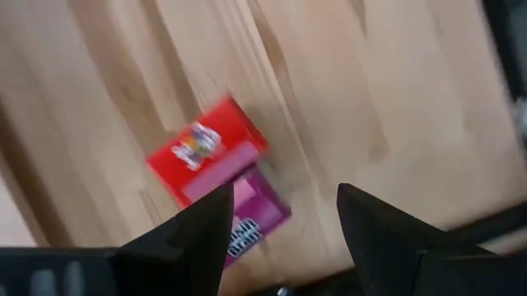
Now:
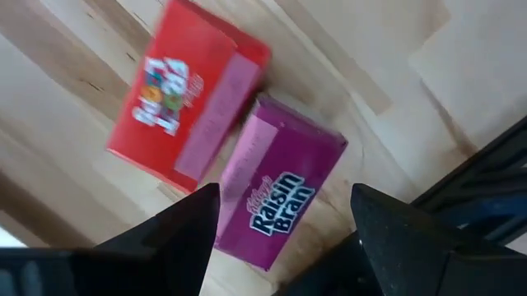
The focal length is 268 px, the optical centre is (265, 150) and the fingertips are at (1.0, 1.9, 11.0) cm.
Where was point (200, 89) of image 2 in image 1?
[221, 152]
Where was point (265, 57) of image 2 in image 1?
[263, 148]
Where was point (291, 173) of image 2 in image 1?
[252, 220]
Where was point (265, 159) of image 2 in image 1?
[241, 206]
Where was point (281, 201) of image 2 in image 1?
[240, 235]
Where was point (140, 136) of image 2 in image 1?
[172, 163]
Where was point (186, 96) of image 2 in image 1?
[211, 152]
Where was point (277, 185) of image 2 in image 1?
[241, 224]
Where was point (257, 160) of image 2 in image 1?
[236, 206]
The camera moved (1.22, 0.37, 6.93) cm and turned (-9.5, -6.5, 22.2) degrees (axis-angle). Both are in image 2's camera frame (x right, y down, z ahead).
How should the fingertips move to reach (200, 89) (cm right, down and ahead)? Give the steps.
Match in image 1: (221, 152)
Lens distortion: small
With the camera's turn undone = (221, 152) rotated by (9.5, 6.5, -22.2) degrees = (246, 119)
Parallax in x = 246 − 200 = 46 px
Pixels from centre = 246 − 265 = -19 px
Depth = (focal length × move right − pixels from centre × move ahead) / parallax = (268 × 1.22 − (-19) × 6.93) / 46 = (326.96 − (-131.67)) / 46 = 458.63 / 46 = 10.0 cm
Right of the camera = (x − centre x) × depth / focal length = (200 − 265) × 10.0 / 268 = -2.4 cm
Down from the camera = (y − centre y) × depth / focal length = (89 − 150) × 10.0 / 268 = -2.3 cm
From the fingertips = (right, down, depth) − fingertips = (-2.4, -2.3, 10.0) − (1.0, 1.9, 11.0) = (-3.4, -4.2, -1.0) cm
Between the fingers? no
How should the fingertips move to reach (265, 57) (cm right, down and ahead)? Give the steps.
Match in image 1: (263, 148)
Lens distortion: small
With the camera's turn undone = (263, 148) rotated by (9.5, 6.5, -22.2) degrees = (284, 99)
Parallax in y = 99 − 57 = 42 px
Pixels from centre = 99 − 150 = -51 px
Depth = (focal length × move down − pixels from centre × move ahead) / parallax = (268 × 0.37 − (-51) × 6.93) / 42 = (99.16 − (-353.43)) / 42 = 452.59 / 42 = 10.8 cm
Right of the camera = (x − centre x) × depth / focal length = (265 − 265) × 10.8 / 268 = 0.0 cm
Down from the camera = (y − centre y) × depth / focal length = (57 − 150) × 10.8 / 268 = -3.7 cm
From the fingertips = (right, down, depth) − fingertips = (0.0, -3.7, 10.8) − (1.0, 1.9, 11.0) = (-1.0, -5.6, -0.2) cm
Between the fingers? no
